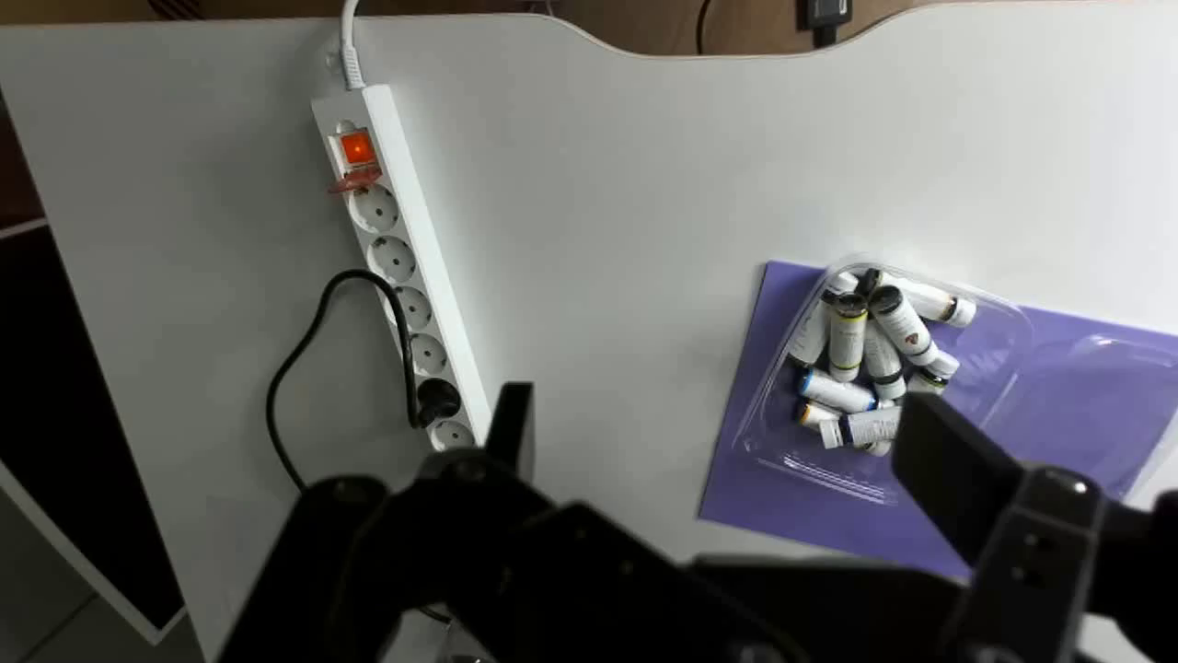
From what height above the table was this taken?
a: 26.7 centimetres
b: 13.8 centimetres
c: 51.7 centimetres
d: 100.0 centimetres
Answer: c: 51.7 centimetres
